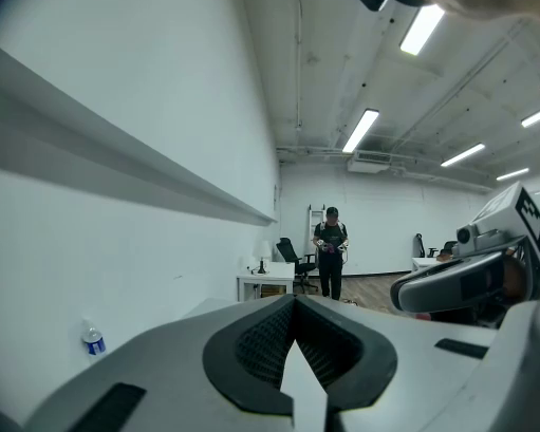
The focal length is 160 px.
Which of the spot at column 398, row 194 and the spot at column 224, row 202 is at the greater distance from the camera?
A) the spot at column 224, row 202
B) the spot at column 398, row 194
B) the spot at column 398, row 194
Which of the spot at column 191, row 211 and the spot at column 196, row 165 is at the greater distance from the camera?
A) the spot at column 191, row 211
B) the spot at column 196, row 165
A) the spot at column 191, row 211
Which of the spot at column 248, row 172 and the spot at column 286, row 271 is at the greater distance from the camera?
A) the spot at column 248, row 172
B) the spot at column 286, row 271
B) the spot at column 286, row 271
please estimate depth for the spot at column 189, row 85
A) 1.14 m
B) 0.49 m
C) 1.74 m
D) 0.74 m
B) 0.49 m
